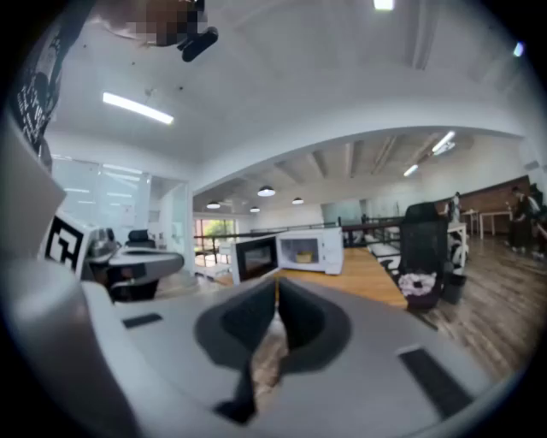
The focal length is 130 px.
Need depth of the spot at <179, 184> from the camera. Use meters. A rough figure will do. Around 3.0 metres
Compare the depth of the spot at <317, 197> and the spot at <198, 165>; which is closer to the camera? The spot at <198, 165>
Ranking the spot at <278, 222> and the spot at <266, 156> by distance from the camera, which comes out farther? The spot at <278, 222>
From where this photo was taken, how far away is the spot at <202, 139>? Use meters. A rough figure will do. Around 2.9 metres
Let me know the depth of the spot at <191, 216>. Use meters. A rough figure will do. Around 2.9 metres
